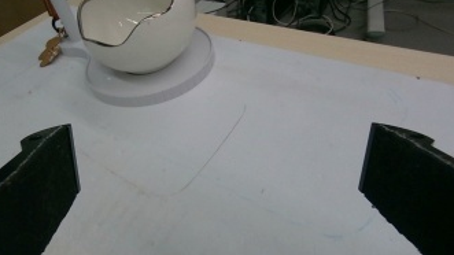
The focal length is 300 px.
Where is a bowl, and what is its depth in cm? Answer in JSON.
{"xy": [151, 34], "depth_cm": 29.3}
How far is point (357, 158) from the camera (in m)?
0.240
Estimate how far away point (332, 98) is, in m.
0.292
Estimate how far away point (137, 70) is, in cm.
33.7
